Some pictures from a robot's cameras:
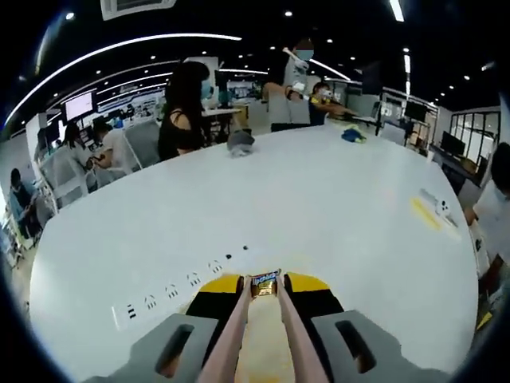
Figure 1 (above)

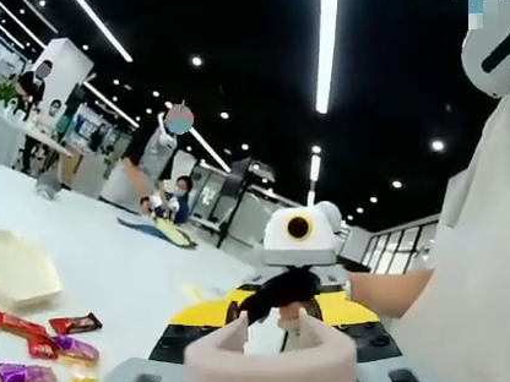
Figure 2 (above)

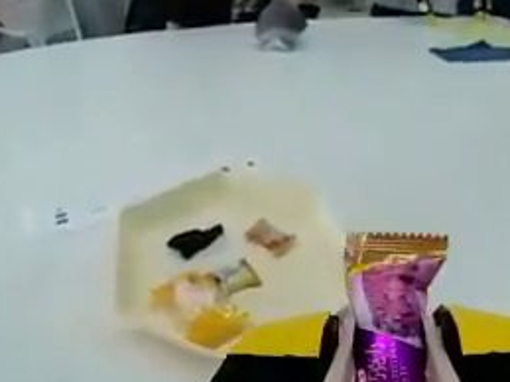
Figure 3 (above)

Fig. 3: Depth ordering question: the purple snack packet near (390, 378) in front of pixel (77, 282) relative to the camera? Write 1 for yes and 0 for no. 1
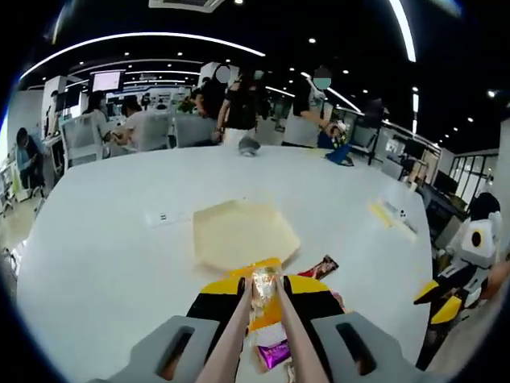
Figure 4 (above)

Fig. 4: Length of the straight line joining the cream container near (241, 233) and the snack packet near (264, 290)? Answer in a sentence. The cream container near (241, 233) and the snack packet near (264, 290) sit about 237 mm from each other.
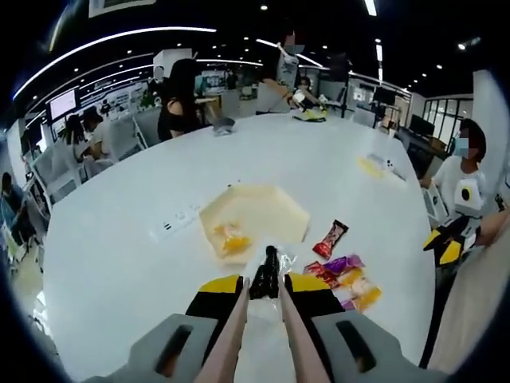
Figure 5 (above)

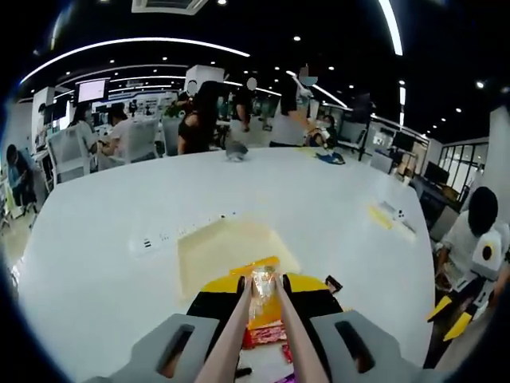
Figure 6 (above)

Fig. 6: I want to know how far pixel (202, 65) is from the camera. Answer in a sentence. The estimated depth of pixel (202, 65) from the camera is 3904 mm.
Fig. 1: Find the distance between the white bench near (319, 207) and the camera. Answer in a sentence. The white bench near (319, 207) is at a depth of 374 mm.
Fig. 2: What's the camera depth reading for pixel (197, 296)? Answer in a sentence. From where the picture was taken, pixel (197, 296) is about 762 mm away.
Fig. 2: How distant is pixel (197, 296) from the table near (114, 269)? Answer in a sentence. The real-world distance between the table near (114, 269) and pixel (197, 296) is approximately 277 mm.
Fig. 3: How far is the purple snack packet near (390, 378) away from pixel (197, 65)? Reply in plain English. Straight-line distance, the purple snack packet near (390, 378) to pixel (197, 65): 725 mm.
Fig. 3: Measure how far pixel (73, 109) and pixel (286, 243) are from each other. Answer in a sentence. The direct distance between pixel (73, 109) and pixel (286, 243) works out to 405 mm.
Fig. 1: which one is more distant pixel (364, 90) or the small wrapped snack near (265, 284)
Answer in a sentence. Checking pixel (364, 90) against the small wrapped snack near (265, 284), the farther from the camera turns out to be pixel (364, 90).
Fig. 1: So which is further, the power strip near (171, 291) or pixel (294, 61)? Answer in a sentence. As for the power strip near (171, 291) and pixel (294, 61), the farther away is pixel (294, 61).
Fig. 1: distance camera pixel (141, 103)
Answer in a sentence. From where the picture was taken, pixel (141, 103) is about 3694 mm away.
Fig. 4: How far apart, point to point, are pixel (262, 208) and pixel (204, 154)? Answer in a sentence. A straight line from pixel (262, 208) to pixel (204, 154) would be 528 mm long.
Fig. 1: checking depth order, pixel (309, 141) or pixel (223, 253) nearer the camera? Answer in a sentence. Out of pixel (309, 141) and pixel (223, 253), closest to the camera is pixel (223, 253).
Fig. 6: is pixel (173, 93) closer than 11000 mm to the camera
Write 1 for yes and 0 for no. 1
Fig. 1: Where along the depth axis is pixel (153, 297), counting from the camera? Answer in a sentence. By my estimate, pixel (153, 297) is 186 mm from the camera.
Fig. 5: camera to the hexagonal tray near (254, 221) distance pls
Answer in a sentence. From the lens, the hexagonal tray near (254, 221) is about 344 mm away.
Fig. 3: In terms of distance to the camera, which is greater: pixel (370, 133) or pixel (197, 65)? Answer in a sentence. Ranking pixel (370, 133) and pixel (197, 65) by depth, the farther comes out as pixel (197, 65).
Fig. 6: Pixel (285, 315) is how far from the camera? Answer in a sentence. The range from the camera to pixel (285, 315) is 66 mm.
